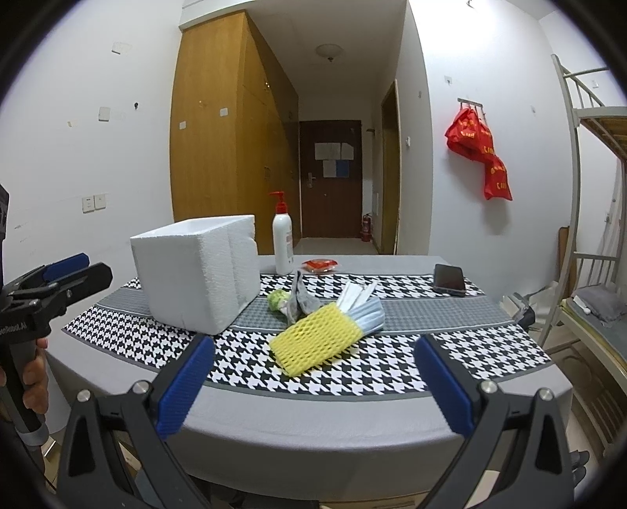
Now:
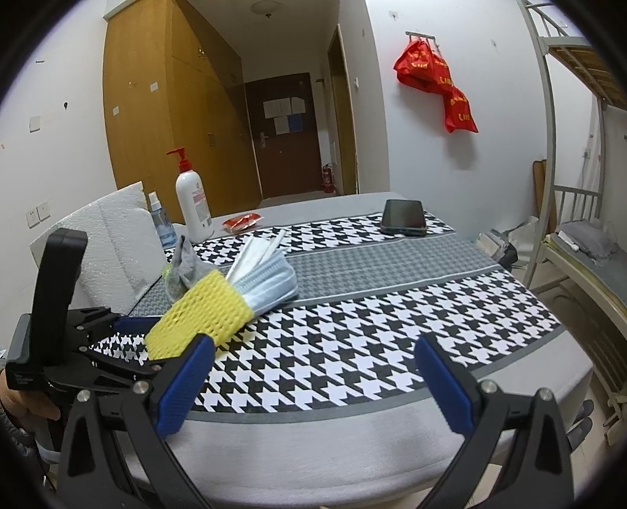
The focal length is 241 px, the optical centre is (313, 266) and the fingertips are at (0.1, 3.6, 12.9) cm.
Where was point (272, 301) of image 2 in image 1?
[369, 330]
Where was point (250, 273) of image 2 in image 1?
[355, 308]
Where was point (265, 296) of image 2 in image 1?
[366, 325]
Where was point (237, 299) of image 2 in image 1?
[352, 324]
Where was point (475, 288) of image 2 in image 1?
[495, 334]
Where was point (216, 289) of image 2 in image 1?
[336, 315]
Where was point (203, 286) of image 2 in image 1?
[325, 312]
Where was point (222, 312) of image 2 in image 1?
[342, 331]
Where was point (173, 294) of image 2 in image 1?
[291, 314]
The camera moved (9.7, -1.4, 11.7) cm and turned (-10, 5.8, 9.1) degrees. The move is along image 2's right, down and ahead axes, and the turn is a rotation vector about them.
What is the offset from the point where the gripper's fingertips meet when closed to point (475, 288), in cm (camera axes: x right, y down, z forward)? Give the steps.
Same point in image 1: (495, 334)
Lens distortion: too large to triangulate
Depth by eye ≈ 22.5 cm
Right of the camera ≈ 18.1 cm
Down from the camera ≈ 2.4 cm
Offset = (right, down, depth) - fingertips = (18.1, 2.4, 22.5) - (0.1, 3.6, 12.9) = (18.0, -1.2, 9.6) cm
Would the fingertips close on that exact spot? no
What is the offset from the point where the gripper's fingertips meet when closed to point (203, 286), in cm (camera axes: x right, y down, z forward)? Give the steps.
Same point in image 1: (325, 312)
Lens distortion: too large to triangulate
Depth by eye ≈ 22.2 cm
Right of the camera ≈ -11.0 cm
Down from the camera ≈ 2.0 cm
Offset = (right, down, depth) - fingertips = (-11.0, 2.0, 22.2) - (0.1, 3.6, 12.9) = (-11.1, -1.6, 9.3) cm
Would the fingertips close on that exact spot? no
